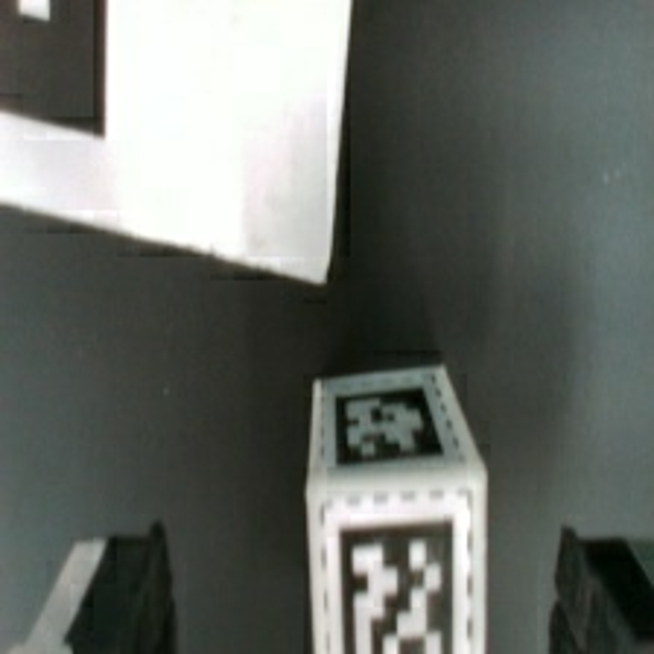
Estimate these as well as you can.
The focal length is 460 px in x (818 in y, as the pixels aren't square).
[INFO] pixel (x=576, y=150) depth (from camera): 10.1 cm
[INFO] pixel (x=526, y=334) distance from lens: 10.7 cm
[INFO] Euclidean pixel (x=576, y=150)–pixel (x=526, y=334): 2.5 cm
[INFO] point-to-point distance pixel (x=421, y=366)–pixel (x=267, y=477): 4.0 cm
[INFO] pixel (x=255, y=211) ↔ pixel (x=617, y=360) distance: 8.6 cm
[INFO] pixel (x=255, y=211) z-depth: 10.3 cm
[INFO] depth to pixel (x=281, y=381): 10.9 cm
